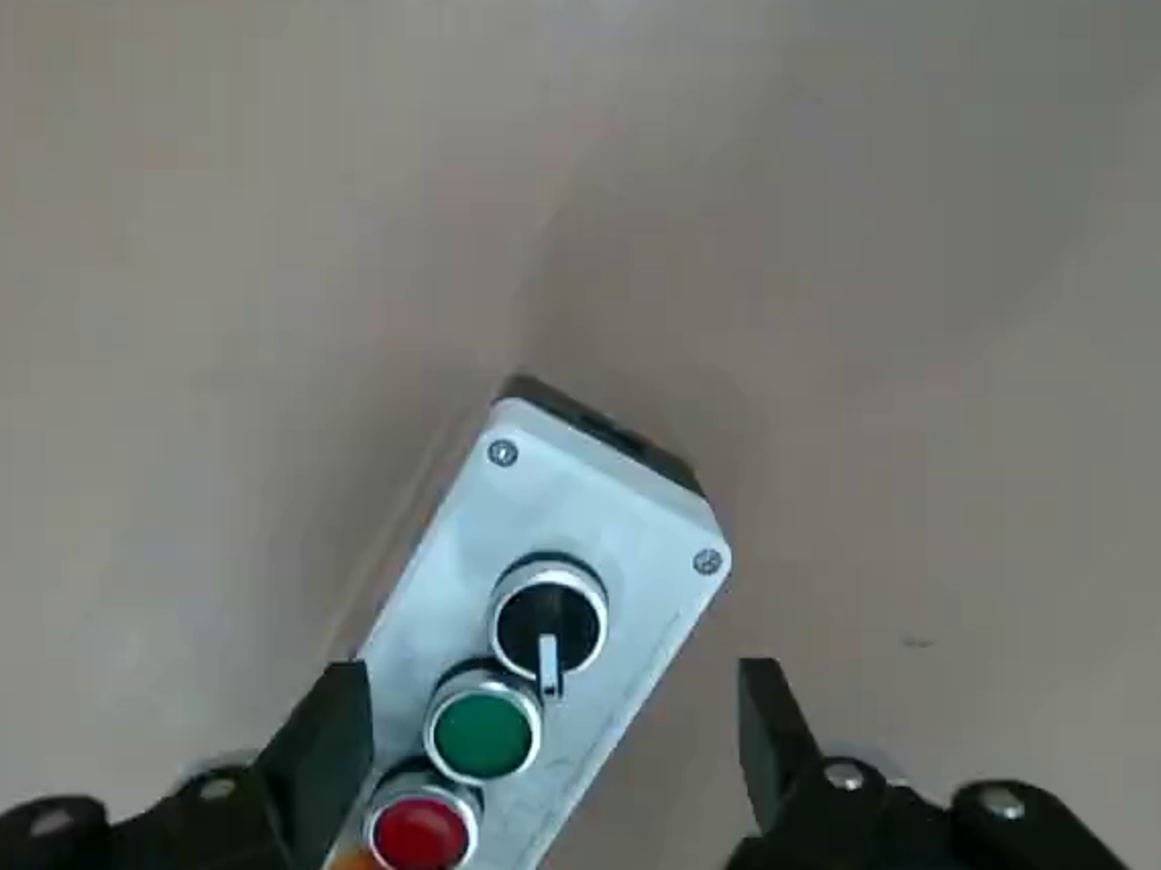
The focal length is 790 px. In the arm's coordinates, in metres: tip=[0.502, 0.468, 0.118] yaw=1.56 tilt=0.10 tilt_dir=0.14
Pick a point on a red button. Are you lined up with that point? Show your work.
Red button: pixel (422, 836)
Where the gripper would land: (565, 606)
Gap right in the picture ≈ -0.036 m
Gap up in the picture ≈ -0.061 m
Picture right, in the arm's axes = (cos(yaw), sin(yaw)) = (cos(1.56), sin(1.56)) = (0.011, 1.000)
Picture up, in the arm's axes = (-sin(yaw), cos(yaw)) = (-1.000, 0.011)
Move = gap right × picture right + gap up × picture up = -0.036 × (0.011, 1.000) + (-0.061) × (-1.000, 0.011) = (0.061, -0.037) m
Goal = tip + move = (0.502, 0.468) + (0.061, -0.037) = (0.563, 0.431) m
Distance to move = √(0.061² + (-0.037)²) = 0.071 m
Lined up (within 0.02 m)? 0.071 ≥ 0.02, so no
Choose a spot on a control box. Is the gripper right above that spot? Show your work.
Control box: pixel (571, 559)
Where the gripper would land: (565, 606)
Gap right in the picture ≈ 0.001 m
Gap up in the picture ≈ 0.008 m
Picture right, in the arm's axes = (cos(yaw), sin(yaw)) = (cos(1.56), sin(1.56)) = (0.011, 1.000)
Picture up, in the arm's axes = (-sin(yaw), cos(yaw)) = (-1.000, 0.011)
Move = gap right × picture right + gap up × picture up = 0.001 × (0.011, 1.000) + 0.008 × (-1.000, 0.011) = (-0.008, 0.001) m
Goal = tip + move = (0.502, 0.468) + (-0.008, 0.001) = (0.494, 0.469) m
Distance to move = √((-0.008)² + 0.001²) = 0.008 m
Lined up (within 0.02 m)? 0.008 < 0.02, so yes
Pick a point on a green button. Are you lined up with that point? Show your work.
Green button: pixel (481, 728)
Where the gripper would land: (565, 606)
Gap right in the picture ≈ -0.021 m
Gap up in the picture ≈ -0.031 m
Picture right, in the arm's axes = (cos(yaw), sin(yaw)) = (cos(1.56), sin(1.56)) = (0.011, 1.000)
Picture up, in the arm's axes = (-sin(yaw), cos(yaw)) = (-1.000, 0.011)
Move = gap right × picture right + gap up × picture up = -0.021 × (0.011, 1.000) + (-0.031) × (-1.000, 0.011) = (0.031, -0.021) m
Goal = tip + move = (0.502, 0.468) + (0.031, -0.021) = (0.533, 0.447) m
Distance to move = √(0.031² + (-0.021)²) = 0.037 m
Lined up (within 0.02 m)? 0.037 ≥ 0.02, so no
